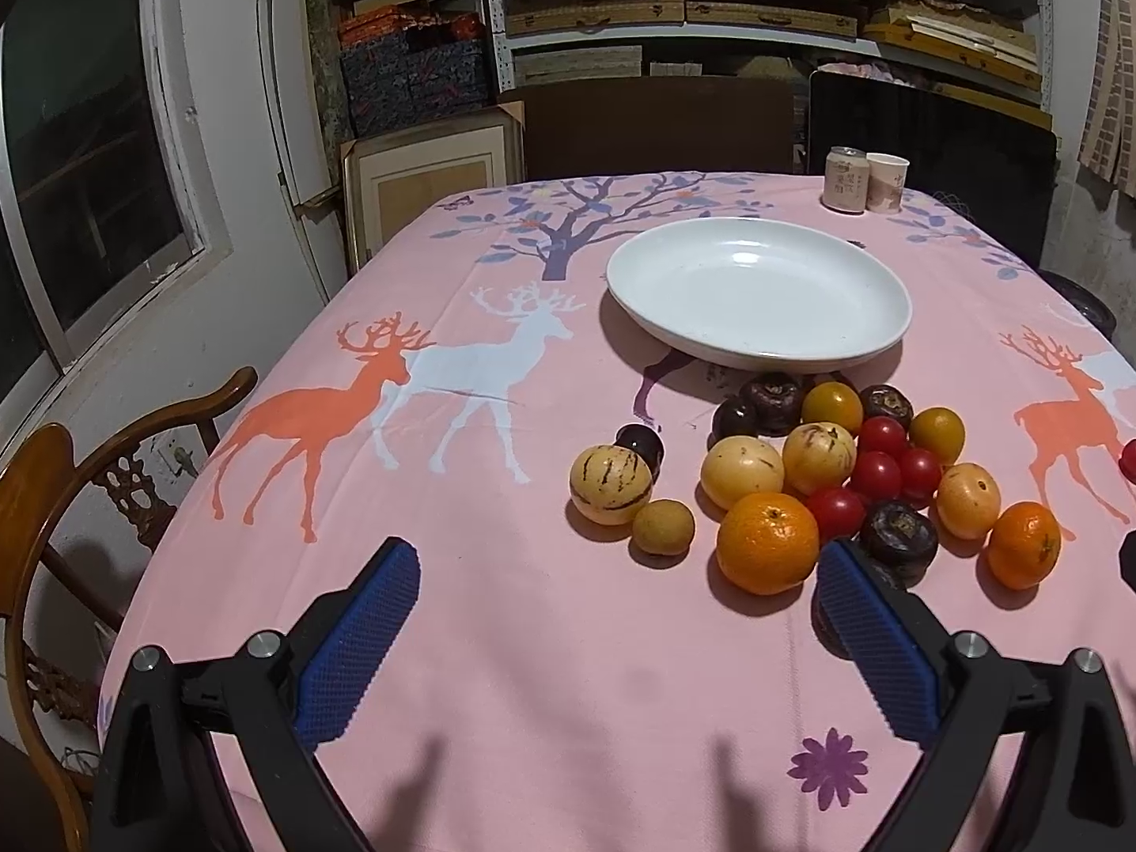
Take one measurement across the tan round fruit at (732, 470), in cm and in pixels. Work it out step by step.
Actual size ~ 4.3 cm
Opposite edges: (701, 482), (780, 454)
Size in the image = sqrt((780 - 701)**2 + (482 - 454)**2) = 84 px
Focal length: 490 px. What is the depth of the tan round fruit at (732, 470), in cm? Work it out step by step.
Distance = focal length * actual size / size in the image = 490 * 4.3 / 84 = 25.1 cm
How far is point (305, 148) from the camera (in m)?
1.195
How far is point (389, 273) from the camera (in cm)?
49.9
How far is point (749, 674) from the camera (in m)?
0.178
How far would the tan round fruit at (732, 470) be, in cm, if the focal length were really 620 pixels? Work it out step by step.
Distance = focal length * actual size / size in the image = 620 * 4.3 / 84 = 31.7 cm
